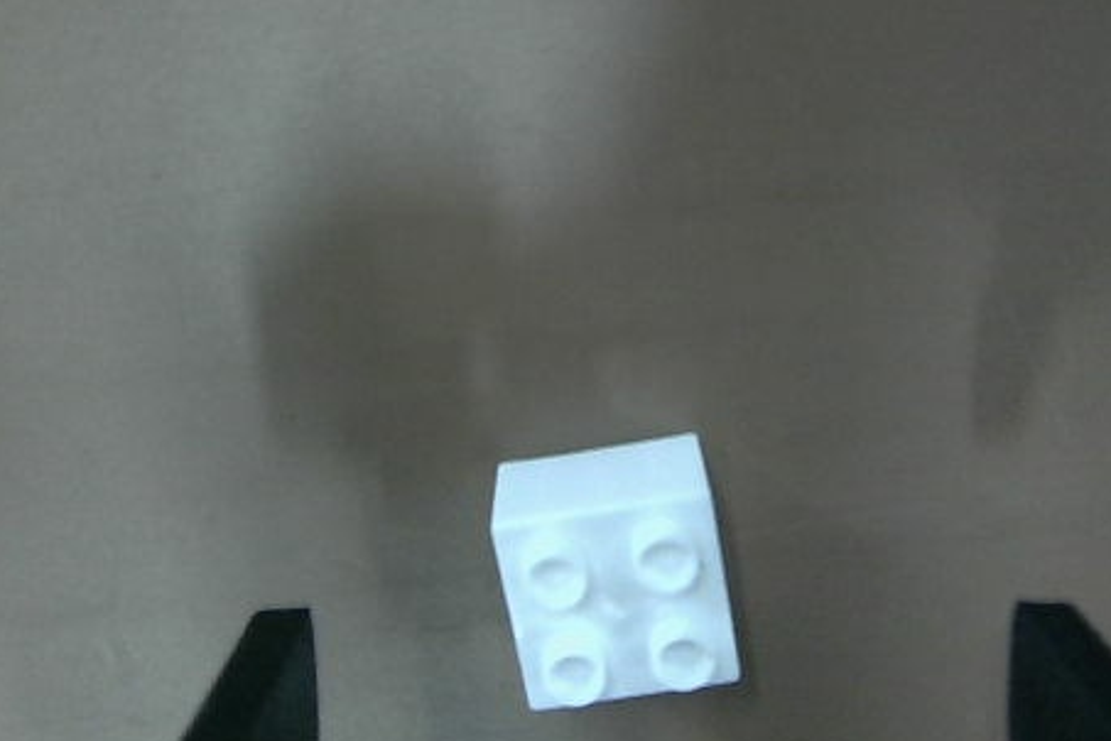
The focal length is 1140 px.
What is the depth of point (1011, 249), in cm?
17.3
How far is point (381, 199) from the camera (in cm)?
17.1
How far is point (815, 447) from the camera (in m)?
0.181
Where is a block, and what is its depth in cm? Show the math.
Location: (604, 536)
Opposite edges: (591, 449), (631, 696)
Size in the image = √((631 − 591)² + (696 − 449)²) = 250 px
True size ≈ 3.7 cm
Depth = focal length × true size / size in the image = 1140 × 3.7 / 250 = 16.9 cm
